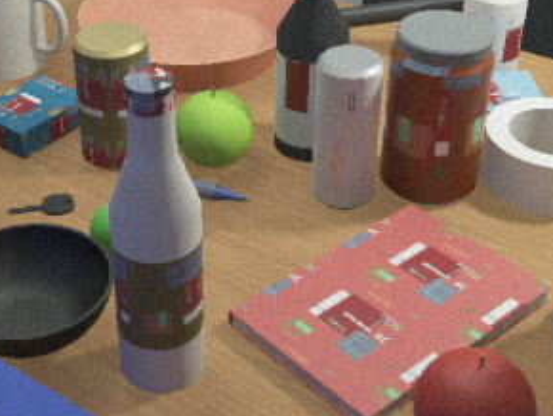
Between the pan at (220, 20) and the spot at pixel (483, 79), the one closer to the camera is the spot at pixel (483, 79).
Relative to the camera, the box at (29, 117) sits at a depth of 97 cm.
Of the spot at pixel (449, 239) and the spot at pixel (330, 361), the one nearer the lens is the spot at pixel (330, 361).
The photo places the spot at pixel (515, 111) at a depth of 95 cm.
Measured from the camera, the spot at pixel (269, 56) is 107 cm away.
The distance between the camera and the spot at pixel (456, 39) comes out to 85 cm.
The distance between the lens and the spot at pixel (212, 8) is 121 cm.
